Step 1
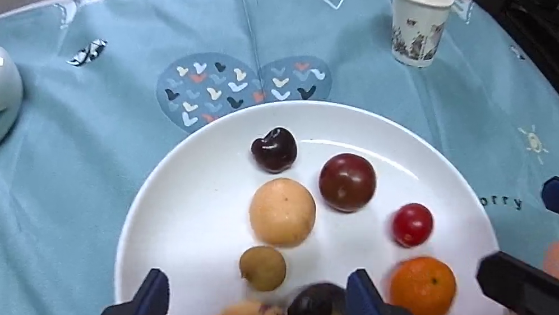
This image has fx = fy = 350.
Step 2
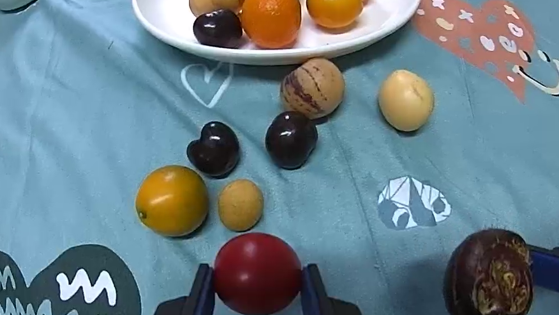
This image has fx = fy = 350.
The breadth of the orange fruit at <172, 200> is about 4 centimeters.
